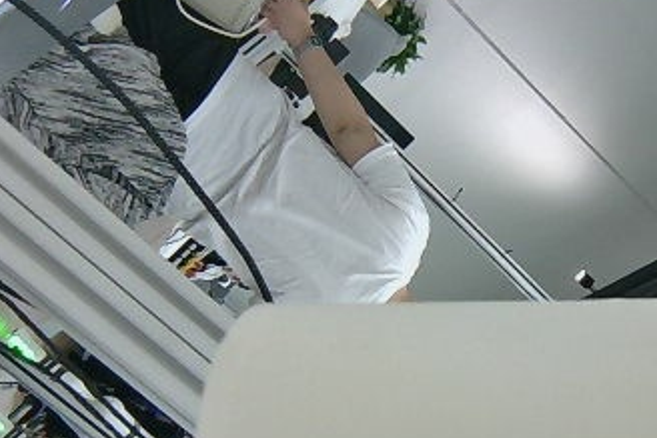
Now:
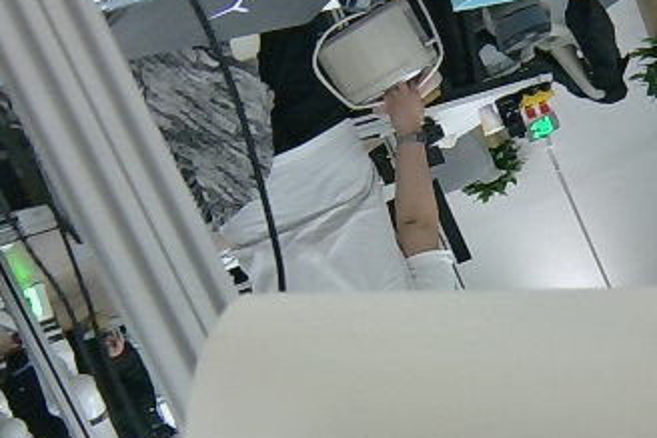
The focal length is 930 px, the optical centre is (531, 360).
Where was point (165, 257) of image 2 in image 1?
[135, 297]
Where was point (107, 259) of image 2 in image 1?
[80, 322]
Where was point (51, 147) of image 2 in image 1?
out of view
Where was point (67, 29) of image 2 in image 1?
out of view
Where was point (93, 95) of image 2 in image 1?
out of view
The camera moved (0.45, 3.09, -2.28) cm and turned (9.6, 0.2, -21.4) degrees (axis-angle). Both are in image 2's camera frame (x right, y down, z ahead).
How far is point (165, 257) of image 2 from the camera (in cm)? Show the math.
Same point in image 1: (135, 297)
Lens distortion: small
Corrected for the turn = (135, 297) rotated by (-9.6, -0.2, 21.4) degrees = (157, 310)
Parallax in y = 310 - 257 = 53 px
Pixels from centre = 310 - 360 = -50 px
Depth = (focal length * move down - pixels from centre * move ahead) / parallax = (930 * 3.09 - (-50) * (-2.28)) / 53 = (2873.7 - 114) / 53 = 2759.7 / 53 = 52.1 cm
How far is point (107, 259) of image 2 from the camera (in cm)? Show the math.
Same point in image 1: (80, 322)
Lens distortion: small
Corrected for the turn = (80, 322) rotated by (-9.6, -0.2, 21.4) degrees = (96, 312)
Parallax in y = 312 - 259 = 53 px
Pixels from centre = 312 - 360 = -48 px
Depth = (focal length * move down - pixels from centre * move ahead) / parallax = (930 * 3.09 - (-48) * (-2.28)) / 53 = (2873.7 - 109.44) / 53 = 2764.26 / 53 = 52.2 cm
